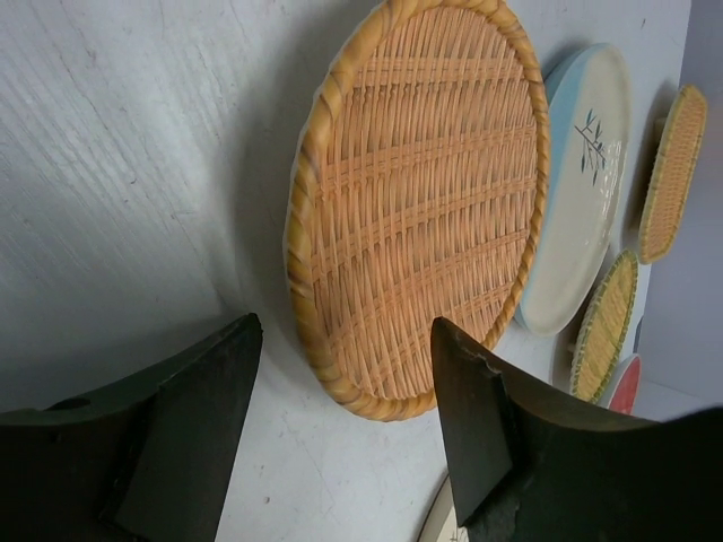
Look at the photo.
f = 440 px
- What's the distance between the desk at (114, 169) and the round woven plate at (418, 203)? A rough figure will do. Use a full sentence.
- The Euclidean distance from the desk at (114, 169) to the round woven plate at (418, 203) measures 116 mm.
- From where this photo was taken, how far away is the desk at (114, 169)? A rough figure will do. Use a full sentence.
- In this image, the depth of the desk at (114, 169) is roughly 109 mm.
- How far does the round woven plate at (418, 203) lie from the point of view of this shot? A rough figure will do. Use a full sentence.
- The depth of the round woven plate at (418, 203) is 187 mm.
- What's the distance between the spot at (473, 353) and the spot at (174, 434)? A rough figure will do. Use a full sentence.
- Between the spot at (473, 353) and the spot at (174, 434), the distance is 67 mm.
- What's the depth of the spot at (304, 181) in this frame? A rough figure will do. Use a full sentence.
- Measured from the camera, the spot at (304, 181) is 124 mm away.
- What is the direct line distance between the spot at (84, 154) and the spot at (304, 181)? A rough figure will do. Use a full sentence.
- Taking depth into account, the spot at (84, 154) and the spot at (304, 181) are 54 mm apart.
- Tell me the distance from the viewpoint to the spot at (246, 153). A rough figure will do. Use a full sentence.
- The image puts the spot at (246, 153) at a depth of 134 mm.
